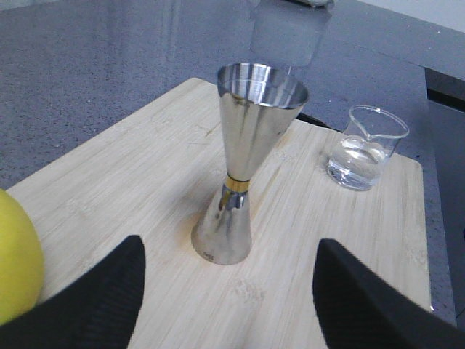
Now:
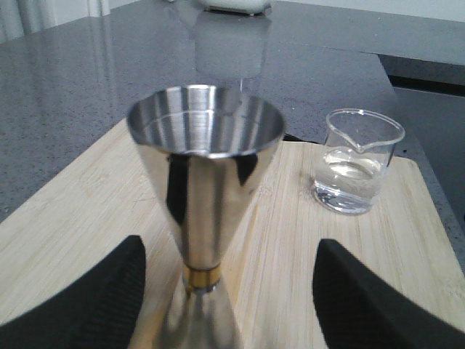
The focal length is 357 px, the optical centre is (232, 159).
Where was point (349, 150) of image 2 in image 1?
[363, 140]
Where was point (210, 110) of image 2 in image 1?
[263, 82]
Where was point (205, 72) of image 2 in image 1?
[259, 54]
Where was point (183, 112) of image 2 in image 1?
[247, 79]
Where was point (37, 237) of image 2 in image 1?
[120, 151]
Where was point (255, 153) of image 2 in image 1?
[286, 108]
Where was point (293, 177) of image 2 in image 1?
[314, 153]
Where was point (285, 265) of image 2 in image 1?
[292, 209]
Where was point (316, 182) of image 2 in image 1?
[331, 161]
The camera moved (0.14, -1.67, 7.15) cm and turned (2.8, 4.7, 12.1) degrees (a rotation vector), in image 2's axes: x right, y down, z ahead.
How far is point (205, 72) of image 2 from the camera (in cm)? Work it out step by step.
Match in image 1: (259, 54)
Lens distortion: small
With the camera's turn undone = (259, 54) rotated by (-2.8, -4.7, -12.1) degrees = (209, 72)
Shift in x = 209 - 205 = 4 px, too small to triangulate
Depth by eye ≈ 54.3 cm
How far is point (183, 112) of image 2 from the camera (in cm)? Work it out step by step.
Match in image 1: (247, 79)
Lens distortion: small
With the camera's turn undone = (247, 79) rotated by (-2.8, -4.7, -12.1) degrees = (203, 99)
Shift in x = 203 - 183 = 20 px
Pixels from centre = 203 - 232 = -29 px
Depth = (focal length · move right - pixels from centre · move ahead) / shift = (357 · 0.14 - (-29) · 7.15) / 20 = (49.98 - (-207.35)) / 20 = 257.33 / 20 = 12.9 cm
